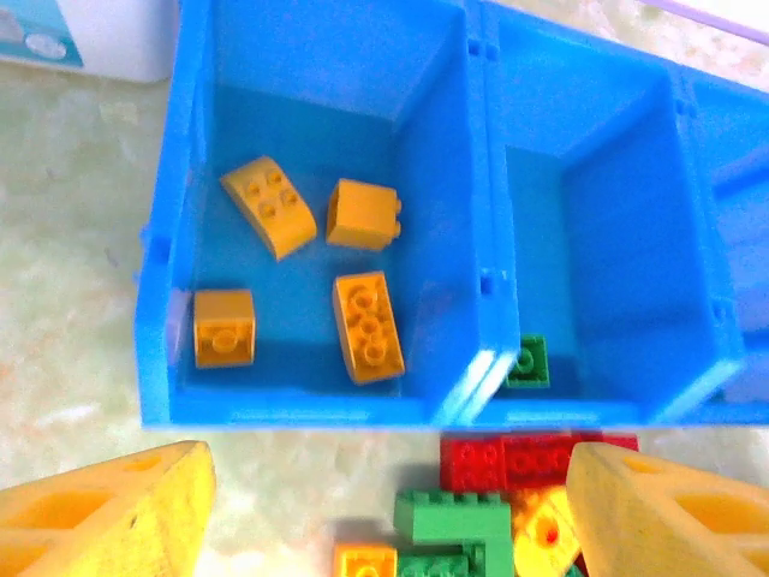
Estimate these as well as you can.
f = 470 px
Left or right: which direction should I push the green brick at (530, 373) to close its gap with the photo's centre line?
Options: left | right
left
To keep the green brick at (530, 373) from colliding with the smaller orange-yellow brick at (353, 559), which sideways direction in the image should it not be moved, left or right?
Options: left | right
left
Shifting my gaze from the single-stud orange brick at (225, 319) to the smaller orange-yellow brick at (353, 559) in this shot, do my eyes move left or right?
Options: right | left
right
